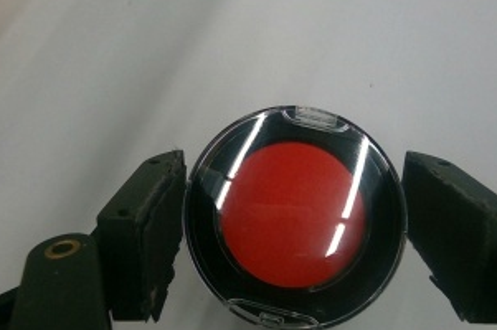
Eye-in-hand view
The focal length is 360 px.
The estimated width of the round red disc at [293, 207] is 1.3 inches.
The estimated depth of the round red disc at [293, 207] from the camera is 3.3 inches.
